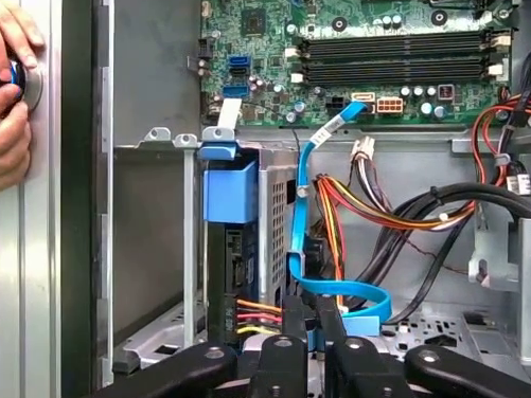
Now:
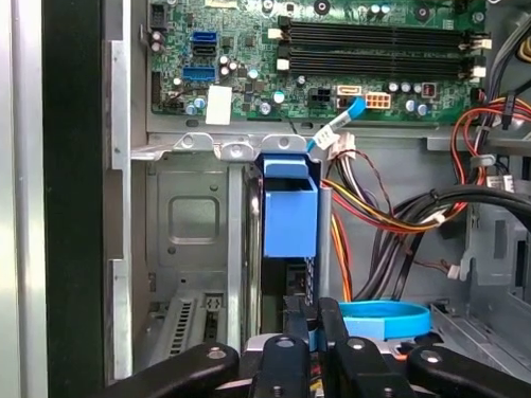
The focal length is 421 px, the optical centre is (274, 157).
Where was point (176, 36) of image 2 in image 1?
[219, 62]
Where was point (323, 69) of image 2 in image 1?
[340, 79]
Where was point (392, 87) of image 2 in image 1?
[404, 91]
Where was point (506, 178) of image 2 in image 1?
[520, 177]
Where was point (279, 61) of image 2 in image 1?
[293, 75]
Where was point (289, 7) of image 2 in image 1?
[310, 29]
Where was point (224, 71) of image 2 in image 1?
[252, 87]
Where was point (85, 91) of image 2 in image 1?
[83, 100]
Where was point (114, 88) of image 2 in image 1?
[104, 98]
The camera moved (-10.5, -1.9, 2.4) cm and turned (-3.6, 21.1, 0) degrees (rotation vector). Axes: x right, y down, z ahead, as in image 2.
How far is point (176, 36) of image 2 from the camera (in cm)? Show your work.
Same point in image 1: (219, 62)
Lens distortion: small
With the camera's turn undone = (219, 62) rotated by (3.6, -21.1, 0) degrees = (42, 19)
Parallax in x = 42 - 176 = -134 px
Pixels from centre = 42 - 274 = -232 px
Depth = (focal length * move right - pixels from centre * move ahead) / parallax = (421 * (-10.5) - (-232) * 2.4) / (-134) = (-4420.5 - (-556.8)) / (-134) = -3863.7 / (-134) = 28.8 cm
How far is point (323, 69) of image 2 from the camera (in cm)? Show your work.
Same point in image 1: (340, 79)
Lens distortion: small
With the camera's turn undone = (340, 79) rotated by (3.6, -21.1, 0) degrees = (183, 50)
Parallax in x = 183 - 323 = -140 px
Pixels from centre = 183 - 274 = -91 px
Depth = (focal length * move right - pixels from centre * move ahead) / parallax = (421 * (-10.5) - (-91) * 2.4) / (-140) = (-4420.5 - (-218.4)) / (-140) = -4202.1 / (-140) = 30.0 cm
